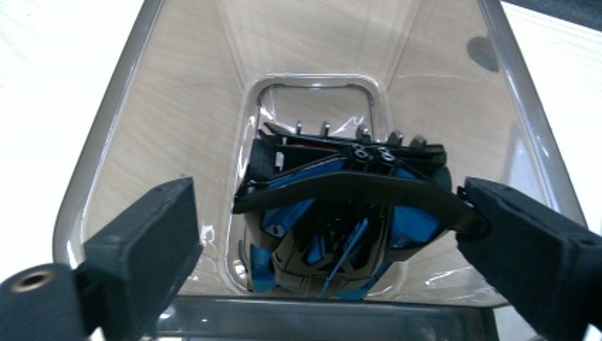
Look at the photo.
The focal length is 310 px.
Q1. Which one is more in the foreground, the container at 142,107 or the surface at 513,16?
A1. Comparing how far the container at 142,107 and the surface at 513,16 are from the camera, the nearer is the container at 142,107.

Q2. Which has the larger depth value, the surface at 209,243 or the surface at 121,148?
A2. Measured from the camera, the farther of the surface at 209,243 and the surface at 121,148 is the surface at 121,148.

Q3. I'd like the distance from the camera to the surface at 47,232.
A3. The surface at 47,232 sits 23.2 cm from the camera.

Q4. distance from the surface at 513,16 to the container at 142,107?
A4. Going straight from the surface at 513,16 to the container at 142,107 covers 39.3 cm.

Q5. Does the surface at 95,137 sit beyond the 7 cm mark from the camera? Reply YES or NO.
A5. YES

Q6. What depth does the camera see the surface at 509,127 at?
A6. The surface at 509,127 has a depth from the camera of 26.3 cm.

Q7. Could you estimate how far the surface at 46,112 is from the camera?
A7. In camera coordinates, the surface at 46,112 has a depth of 28.7 cm.

